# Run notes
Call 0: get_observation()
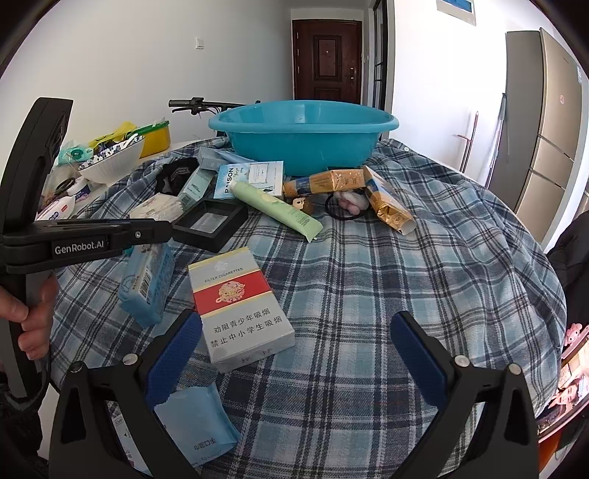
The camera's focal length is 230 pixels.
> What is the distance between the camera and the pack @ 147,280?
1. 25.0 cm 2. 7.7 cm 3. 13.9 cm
3. 13.9 cm
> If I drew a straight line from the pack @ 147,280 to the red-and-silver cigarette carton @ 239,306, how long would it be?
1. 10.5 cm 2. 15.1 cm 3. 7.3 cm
3. 7.3 cm
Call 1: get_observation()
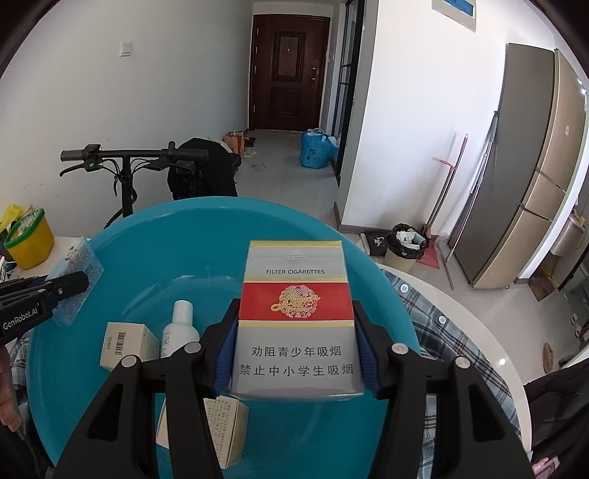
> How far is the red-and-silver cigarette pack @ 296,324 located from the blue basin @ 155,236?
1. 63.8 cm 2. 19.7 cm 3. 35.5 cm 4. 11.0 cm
2. 19.7 cm
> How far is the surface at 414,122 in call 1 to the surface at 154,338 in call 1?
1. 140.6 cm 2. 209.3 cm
1. 140.6 cm
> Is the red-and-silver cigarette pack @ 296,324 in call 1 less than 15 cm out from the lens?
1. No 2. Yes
2. Yes
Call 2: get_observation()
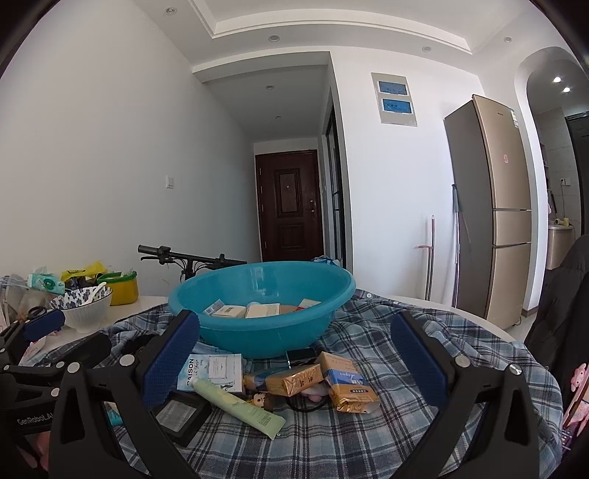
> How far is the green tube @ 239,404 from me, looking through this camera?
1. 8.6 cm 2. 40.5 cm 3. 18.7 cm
3. 18.7 cm
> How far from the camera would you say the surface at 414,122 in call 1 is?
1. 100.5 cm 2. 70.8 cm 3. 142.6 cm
1. 100.5 cm
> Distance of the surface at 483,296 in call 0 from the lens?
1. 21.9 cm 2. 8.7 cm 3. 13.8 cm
3. 13.8 cm
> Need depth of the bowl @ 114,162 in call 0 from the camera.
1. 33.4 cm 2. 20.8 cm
1. 33.4 cm
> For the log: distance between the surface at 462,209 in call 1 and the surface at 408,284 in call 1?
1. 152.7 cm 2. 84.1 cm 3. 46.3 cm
1. 152.7 cm
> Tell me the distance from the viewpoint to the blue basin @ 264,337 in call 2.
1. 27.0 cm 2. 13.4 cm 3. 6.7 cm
1. 27.0 cm
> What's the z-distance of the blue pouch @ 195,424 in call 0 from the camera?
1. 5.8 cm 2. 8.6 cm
2. 8.6 cm
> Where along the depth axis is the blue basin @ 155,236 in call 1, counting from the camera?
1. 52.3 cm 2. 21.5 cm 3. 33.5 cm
2. 21.5 cm
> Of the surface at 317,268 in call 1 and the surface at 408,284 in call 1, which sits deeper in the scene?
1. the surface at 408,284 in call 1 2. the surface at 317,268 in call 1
1. the surface at 408,284 in call 1
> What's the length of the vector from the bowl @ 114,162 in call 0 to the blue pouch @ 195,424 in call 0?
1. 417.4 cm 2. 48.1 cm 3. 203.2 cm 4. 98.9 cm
2. 48.1 cm
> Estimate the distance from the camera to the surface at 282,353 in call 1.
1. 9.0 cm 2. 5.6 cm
1. 9.0 cm
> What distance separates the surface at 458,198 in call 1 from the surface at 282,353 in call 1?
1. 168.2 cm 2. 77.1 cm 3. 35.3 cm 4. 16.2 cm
1. 168.2 cm
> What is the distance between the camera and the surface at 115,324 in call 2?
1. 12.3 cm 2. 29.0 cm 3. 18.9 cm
2. 29.0 cm
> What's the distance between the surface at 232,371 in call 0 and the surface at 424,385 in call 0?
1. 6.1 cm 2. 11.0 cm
2. 11.0 cm
